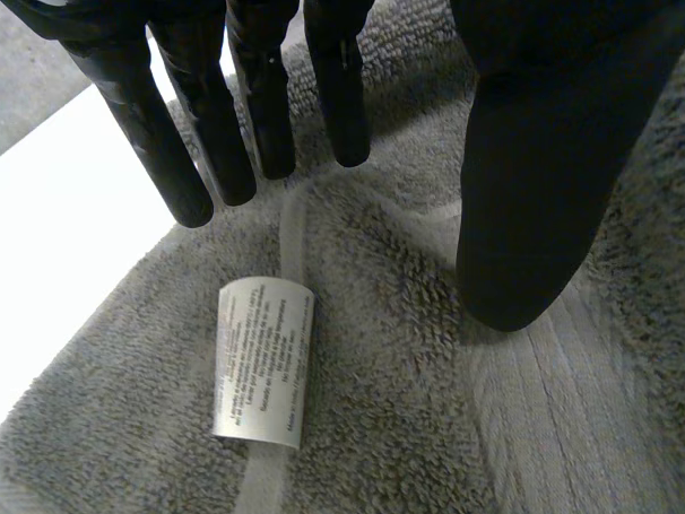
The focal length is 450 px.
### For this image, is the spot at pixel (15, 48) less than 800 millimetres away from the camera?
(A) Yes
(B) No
A

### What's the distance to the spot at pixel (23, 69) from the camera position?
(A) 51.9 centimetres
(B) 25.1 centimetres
A

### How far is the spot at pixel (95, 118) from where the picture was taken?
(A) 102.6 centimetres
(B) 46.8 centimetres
B

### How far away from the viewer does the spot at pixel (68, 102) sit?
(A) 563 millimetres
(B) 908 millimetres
A

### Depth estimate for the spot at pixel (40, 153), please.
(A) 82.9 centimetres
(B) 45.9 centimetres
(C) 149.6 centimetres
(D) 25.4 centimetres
B

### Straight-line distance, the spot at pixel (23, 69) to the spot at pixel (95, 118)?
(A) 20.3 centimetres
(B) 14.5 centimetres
B

